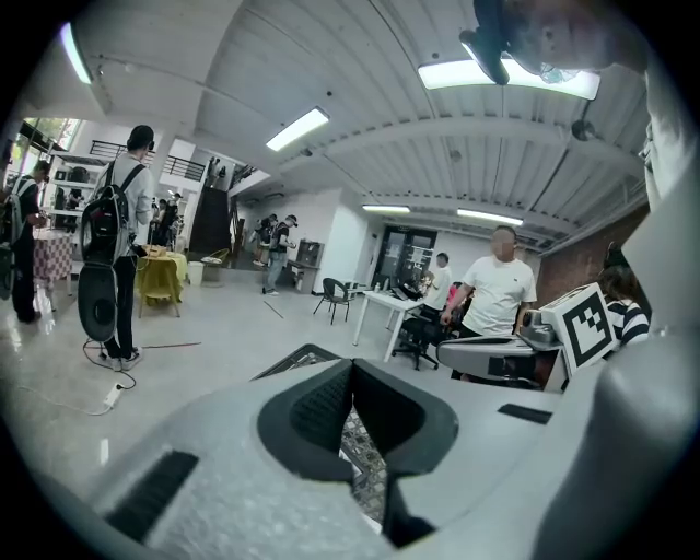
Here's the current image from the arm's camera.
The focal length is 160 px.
Operator: i need the depth for the spot at pixel (490, 212)
In centimeters, please. A rough figure will do. Just the number.
Robot: 226
Operator: What's the distance to the spot at pixel (444, 349) from the camera position (centimeters)? A rough figure will do. Just the number.
Robot: 16
Operator: Camera-to-spot at pixel (322, 278) range (centimeters)? A rough figure will do. Just the number.
Robot: 405
Operator: Is the spot at pixel (393, 242) more than 810cm from where the picture was taken?
Robot: nope
